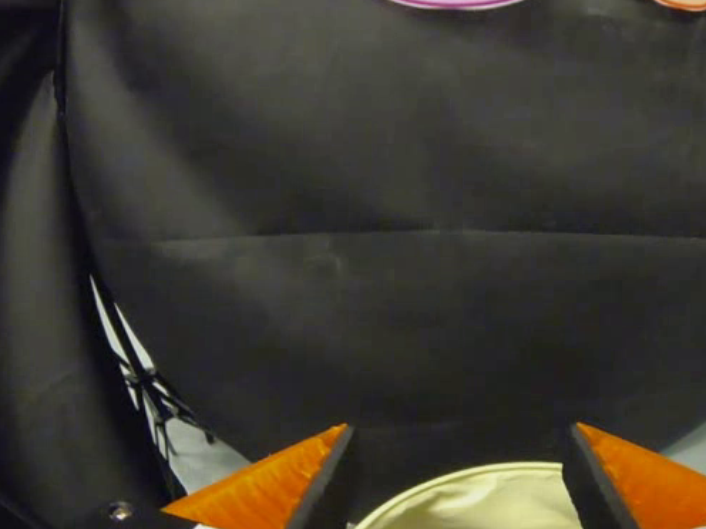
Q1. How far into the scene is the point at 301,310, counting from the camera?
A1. 21.1 inches

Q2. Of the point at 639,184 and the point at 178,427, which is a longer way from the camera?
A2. the point at 178,427

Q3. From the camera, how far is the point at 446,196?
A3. 18.9 inches

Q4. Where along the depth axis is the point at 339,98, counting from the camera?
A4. 17.8 inches

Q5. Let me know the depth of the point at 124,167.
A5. 18.9 inches

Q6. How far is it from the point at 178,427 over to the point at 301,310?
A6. 27.8 inches

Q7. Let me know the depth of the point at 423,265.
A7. 20.1 inches

